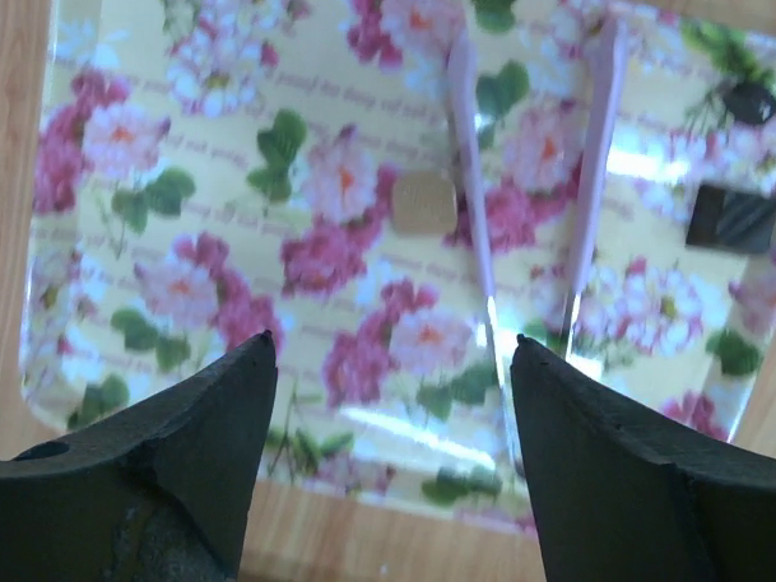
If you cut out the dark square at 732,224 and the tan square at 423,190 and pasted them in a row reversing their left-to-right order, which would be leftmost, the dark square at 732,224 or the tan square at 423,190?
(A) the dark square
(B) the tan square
(A) the dark square
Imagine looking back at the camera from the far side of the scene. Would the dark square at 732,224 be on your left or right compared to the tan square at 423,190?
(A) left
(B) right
(A) left
